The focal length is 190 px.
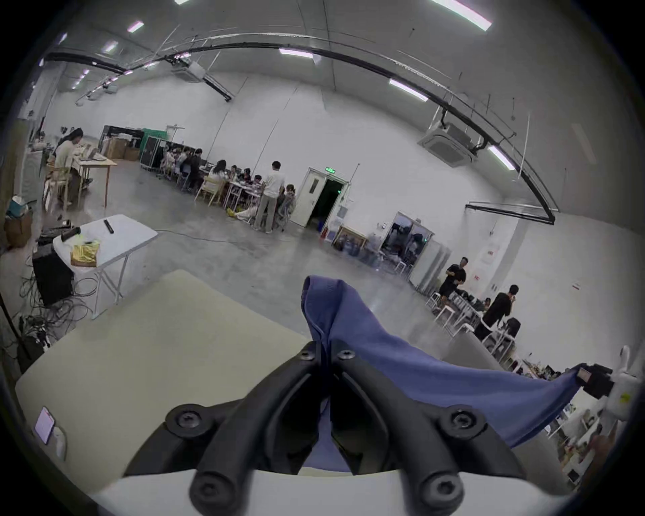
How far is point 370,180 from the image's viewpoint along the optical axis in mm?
5873

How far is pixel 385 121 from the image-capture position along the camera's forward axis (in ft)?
17.035

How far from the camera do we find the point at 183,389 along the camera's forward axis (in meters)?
0.490

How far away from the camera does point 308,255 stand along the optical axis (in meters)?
4.295

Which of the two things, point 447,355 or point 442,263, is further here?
point 442,263

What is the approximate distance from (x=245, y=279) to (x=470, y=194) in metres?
7.692

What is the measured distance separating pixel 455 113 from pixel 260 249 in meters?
4.097

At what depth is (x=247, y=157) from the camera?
5.947 metres

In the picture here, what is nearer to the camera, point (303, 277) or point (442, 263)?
point (303, 277)

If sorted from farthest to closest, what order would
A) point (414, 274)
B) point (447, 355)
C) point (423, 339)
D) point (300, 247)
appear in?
point (414, 274) → point (300, 247) → point (423, 339) → point (447, 355)

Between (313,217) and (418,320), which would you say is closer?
(418,320)

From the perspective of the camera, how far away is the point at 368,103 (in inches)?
199.24

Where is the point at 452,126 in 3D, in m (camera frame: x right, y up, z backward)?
(2.202, 2.238, -2.231)

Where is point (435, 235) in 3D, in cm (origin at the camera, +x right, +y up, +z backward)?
(404.7, 83.0, -610.2)

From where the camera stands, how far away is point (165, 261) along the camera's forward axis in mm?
1713

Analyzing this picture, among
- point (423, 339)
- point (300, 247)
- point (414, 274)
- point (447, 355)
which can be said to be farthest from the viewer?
point (414, 274)

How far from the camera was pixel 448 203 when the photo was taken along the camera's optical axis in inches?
225.24

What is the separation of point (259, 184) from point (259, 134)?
8.315 ft

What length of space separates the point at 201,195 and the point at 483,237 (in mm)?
9883

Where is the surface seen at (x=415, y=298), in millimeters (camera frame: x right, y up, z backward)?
(2620, -1136, -4936)

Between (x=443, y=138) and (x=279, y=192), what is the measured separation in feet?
11.409

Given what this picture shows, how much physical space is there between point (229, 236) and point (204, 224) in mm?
570

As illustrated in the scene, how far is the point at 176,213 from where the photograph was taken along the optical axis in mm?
2921
